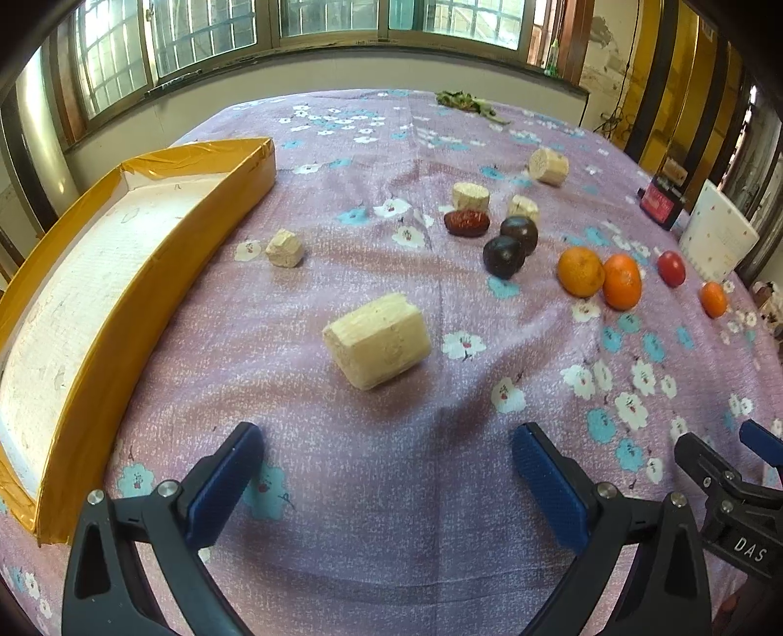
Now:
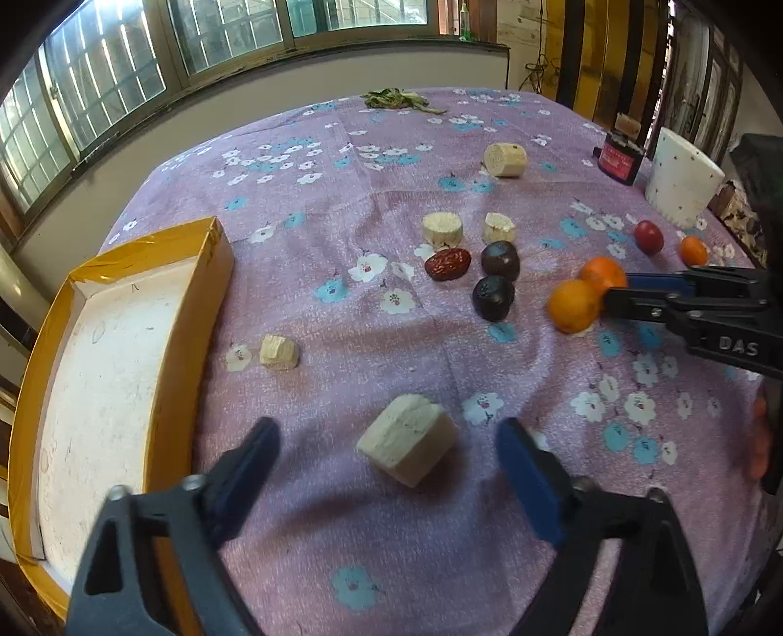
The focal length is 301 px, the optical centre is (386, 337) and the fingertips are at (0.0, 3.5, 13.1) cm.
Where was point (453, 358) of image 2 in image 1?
[447, 295]
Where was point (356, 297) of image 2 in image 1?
[372, 223]
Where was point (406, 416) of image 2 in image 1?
[380, 304]
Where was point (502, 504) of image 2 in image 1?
[457, 444]
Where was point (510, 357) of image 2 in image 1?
[503, 312]
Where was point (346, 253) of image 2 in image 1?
[377, 195]
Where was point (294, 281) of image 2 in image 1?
[322, 206]
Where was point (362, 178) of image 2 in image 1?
[412, 148]
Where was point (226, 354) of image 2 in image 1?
[238, 245]
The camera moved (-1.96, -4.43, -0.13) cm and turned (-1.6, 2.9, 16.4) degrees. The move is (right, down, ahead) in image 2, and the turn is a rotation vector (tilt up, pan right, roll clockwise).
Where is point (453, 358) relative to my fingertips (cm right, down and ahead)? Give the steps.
In image 1: (447, 295)
Lens distortion: small
Without the rotation = (447, 295) rotated by (1.6, -2.9, -16.4) degrees = (416, 274)
Parallax in y = 274 − 358 = -84 px
Pixels from centre = 274 − 337 = -63 px
Depth = (focal length × move down − pixels from centre × move ahead) ÷ parallax = (301 × (-4.43) − (-63) × (-0.13)) ÷ (-84) = (-1333.43 − 8.19) ÷ (-84) = -1341.62 ÷ (-84) = 16.0 cm
Right of the camera = (x − centre x) × depth ÷ focal length = (453 − 386) × 16.0 ÷ 301 = 3.6 cm
Down from the camera = (y − centre y) × depth ÷ focal length = (358 − 337) × 16.0 ÷ 301 = 1.1 cm
From the fingertips = (right, down, depth) − fingertips = (3.6, 1.1, 16.0) − (0.0, 3.5, 13.1) = (3.6, -2.4, 2.9) cm
Would the fingertips close on that exact spot? no
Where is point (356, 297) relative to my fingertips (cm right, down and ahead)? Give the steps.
In image 1: (372, 223)
Lens distortion: small
Without the rotation = (372, 223) rotated by (1.6, -2.9, -16.4) degrees = (323, 224)
Parallax in y = 224 − 297 = -73 px
Pixels from centre = 224 − 337 = -113 px
Depth = (focal length × move down − pixels from centre × move ahead) ÷ parallax = (301 × (-4.43) − (-113) × (-0.13)) ÷ (-73) = (-1333.43 − 14.69) ÷ (-73) = -1348.12 ÷ (-73) = 18.5 cm
Right of the camera = (x − centre x) × depth ÷ focal length = (356 − 386) × 18.5 ÷ 301 = -1.8 cm
Down from the camera = (y − centre y) × depth ÷ focal length = (297 − 337) × 18.5 ÷ 301 = -2.5 cm
From the fingertips = (right, down, depth) − fingertips = (-1.8, -2.5, 18.5) − (0.0, 3.5, 13.1) = (-1.8, -6.0, 5.4) cm
Would the fingertips close on that exact spot? no
